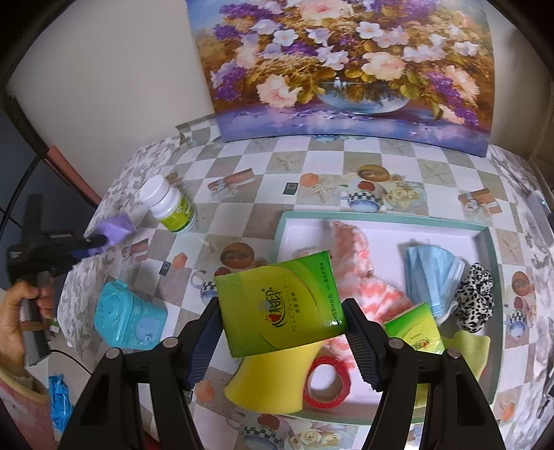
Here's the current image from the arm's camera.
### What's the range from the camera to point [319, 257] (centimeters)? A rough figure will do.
~11 centimeters

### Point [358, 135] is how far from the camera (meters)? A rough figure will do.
~0.35 meters

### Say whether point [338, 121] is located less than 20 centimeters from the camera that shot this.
no

